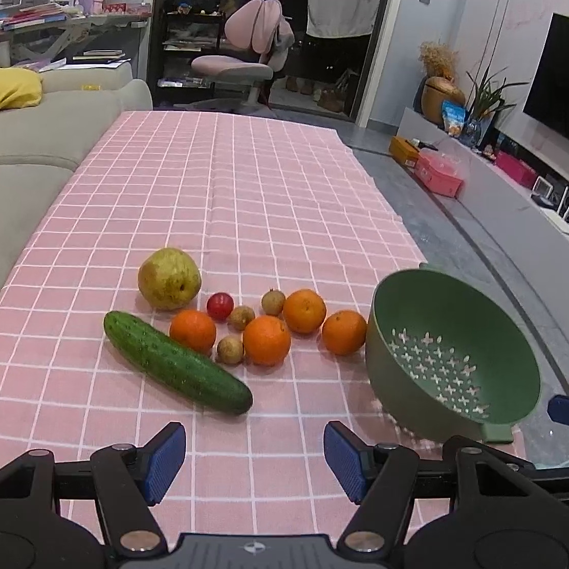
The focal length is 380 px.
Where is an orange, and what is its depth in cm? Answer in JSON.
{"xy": [267, 340], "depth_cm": 34.0}
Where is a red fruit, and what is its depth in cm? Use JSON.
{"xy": [219, 305], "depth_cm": 38.6}
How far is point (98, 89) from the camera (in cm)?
110.9
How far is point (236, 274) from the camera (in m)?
0.45
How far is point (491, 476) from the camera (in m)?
0.08
